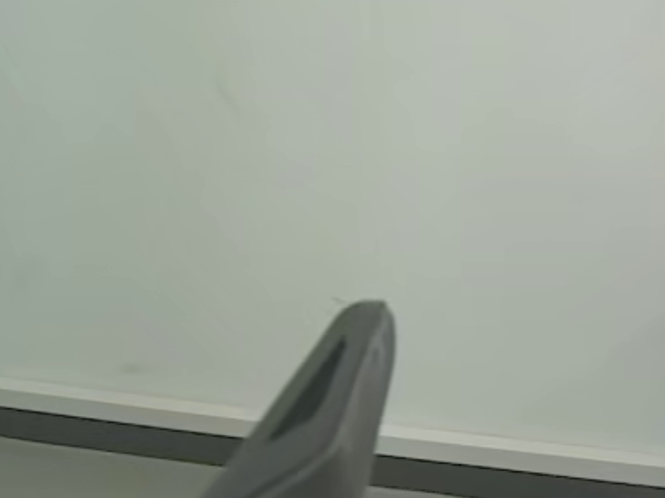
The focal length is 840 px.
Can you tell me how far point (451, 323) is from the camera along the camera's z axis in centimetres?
69.0

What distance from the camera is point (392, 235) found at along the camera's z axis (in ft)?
2.21

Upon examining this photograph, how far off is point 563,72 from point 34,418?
62.0 centimetres

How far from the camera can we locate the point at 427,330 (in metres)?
0.70

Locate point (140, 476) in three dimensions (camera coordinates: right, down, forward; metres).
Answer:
(-0.175, 0.215, 0.847)

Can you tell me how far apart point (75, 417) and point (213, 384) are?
15.6 centimetres

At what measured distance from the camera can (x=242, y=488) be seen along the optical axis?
0.08 metres

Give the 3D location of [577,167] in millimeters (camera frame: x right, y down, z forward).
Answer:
(174, -61, 590)

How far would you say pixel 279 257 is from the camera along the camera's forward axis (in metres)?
0.72

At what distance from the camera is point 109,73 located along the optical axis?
2.281 feet

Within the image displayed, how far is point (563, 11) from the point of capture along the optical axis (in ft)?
1.79

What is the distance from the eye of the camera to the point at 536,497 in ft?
2.41

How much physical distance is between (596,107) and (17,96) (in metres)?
0.45

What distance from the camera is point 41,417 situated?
2.933ft

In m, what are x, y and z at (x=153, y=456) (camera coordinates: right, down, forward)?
(-0.167, 0.201, 0.870)
